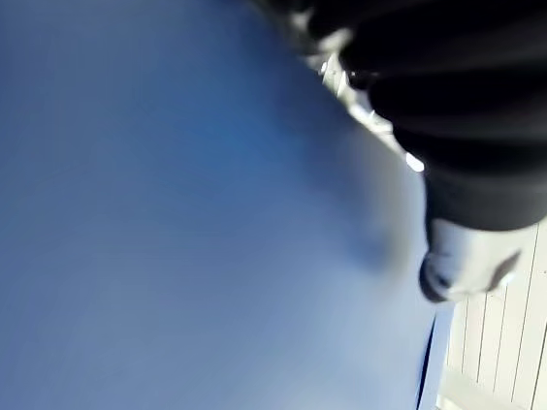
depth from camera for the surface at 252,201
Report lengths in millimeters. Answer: About 58 millimeters from the camera.
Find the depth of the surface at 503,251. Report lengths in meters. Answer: Looks like 0.063 meters.
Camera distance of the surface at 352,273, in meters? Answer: That's 0.079 meters.
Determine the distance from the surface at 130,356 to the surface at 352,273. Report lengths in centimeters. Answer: Looks like 5.5 centimeters.
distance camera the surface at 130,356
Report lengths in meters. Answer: Somewhere near 0.045 meters.
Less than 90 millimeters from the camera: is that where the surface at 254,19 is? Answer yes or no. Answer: yes
